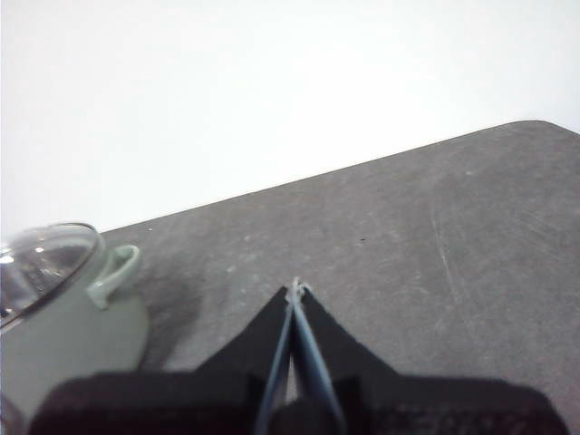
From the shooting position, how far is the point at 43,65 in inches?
27.00

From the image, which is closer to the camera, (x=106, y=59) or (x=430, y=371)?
(x=430, y=371)

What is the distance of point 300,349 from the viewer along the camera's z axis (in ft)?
0.339

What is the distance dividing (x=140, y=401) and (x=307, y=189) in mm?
698

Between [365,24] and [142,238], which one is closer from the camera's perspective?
[365,24]

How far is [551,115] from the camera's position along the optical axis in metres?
0.743

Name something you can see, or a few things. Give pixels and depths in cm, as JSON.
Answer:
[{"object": "pot", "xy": [77, 317], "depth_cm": 34.8}]

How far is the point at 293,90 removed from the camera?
2.341 feet

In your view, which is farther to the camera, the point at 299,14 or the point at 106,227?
the point at 106,227

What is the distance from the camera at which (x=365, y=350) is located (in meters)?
0.088

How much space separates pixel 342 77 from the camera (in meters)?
0.706

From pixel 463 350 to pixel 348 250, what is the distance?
8.20 inches

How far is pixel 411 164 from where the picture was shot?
713 mm

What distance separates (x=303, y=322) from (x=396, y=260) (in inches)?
15.49

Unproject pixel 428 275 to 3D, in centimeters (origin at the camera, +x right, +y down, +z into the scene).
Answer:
(14.1, 6.3, 44.0)

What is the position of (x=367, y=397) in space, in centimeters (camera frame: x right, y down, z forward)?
(0.9, 2.4, 5.4)

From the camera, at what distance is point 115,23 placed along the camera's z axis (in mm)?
658

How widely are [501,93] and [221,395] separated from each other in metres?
0.802
